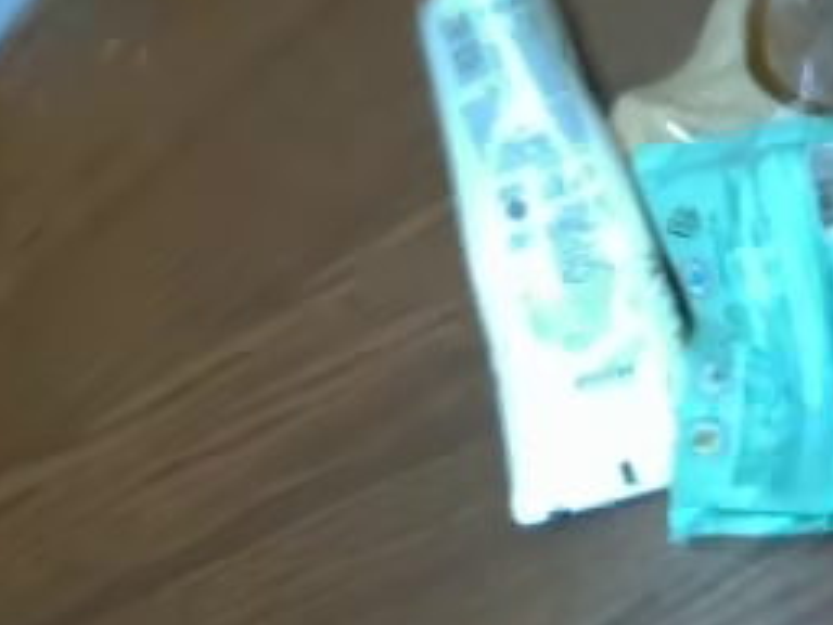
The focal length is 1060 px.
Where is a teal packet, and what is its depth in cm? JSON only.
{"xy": [779, 200], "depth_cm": 31.1}
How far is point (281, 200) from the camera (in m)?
0.451
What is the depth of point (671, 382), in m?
0.334
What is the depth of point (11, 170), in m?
0.535
